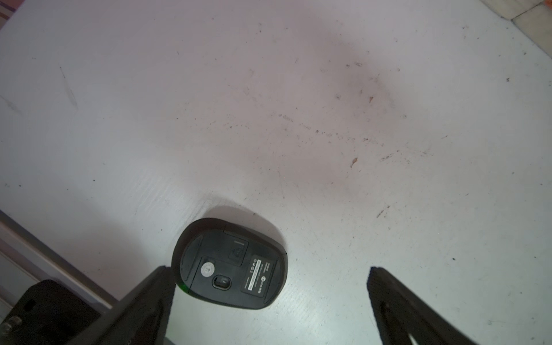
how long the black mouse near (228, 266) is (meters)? Looks like 0.095 meters.
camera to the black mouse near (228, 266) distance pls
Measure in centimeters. That's 15.6 centimeters.
